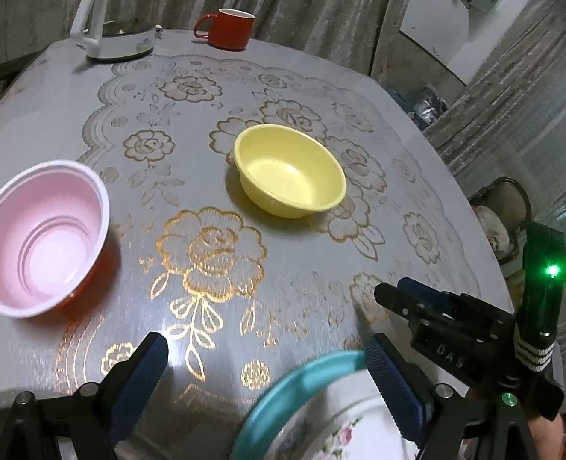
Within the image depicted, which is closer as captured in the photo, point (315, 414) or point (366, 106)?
point (315, 414)

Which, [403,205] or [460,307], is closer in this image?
[460,307]

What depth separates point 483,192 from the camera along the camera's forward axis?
62.16 inches

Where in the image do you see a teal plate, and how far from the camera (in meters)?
[310,375], 0.171 meters

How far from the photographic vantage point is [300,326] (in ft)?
0.665

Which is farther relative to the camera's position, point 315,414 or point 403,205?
point 403,205

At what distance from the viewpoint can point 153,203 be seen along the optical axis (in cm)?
20.8

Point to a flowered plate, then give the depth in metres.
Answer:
(336, 456), 0.135 metres

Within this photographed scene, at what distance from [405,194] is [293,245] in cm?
24.8

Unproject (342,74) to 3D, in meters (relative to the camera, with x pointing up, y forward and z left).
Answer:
(0.440, 0.627, -0.171)

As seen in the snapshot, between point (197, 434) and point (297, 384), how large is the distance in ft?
0.263

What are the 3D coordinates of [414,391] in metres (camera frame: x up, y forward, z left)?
(-0.053, 0.068, -0.046)

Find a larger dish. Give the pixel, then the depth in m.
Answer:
(268,405), 0.146 m

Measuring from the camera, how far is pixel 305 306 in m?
0.214

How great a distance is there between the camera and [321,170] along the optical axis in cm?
28.1

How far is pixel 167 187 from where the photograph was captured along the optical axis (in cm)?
22.3

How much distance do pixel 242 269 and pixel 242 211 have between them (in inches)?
2.32

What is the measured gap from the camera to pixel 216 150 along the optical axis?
271mm

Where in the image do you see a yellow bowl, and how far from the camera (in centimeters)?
(288, 171), 29.0 centimeters

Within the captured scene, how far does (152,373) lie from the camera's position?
0.281 feet

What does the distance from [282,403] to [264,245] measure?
13.3cm
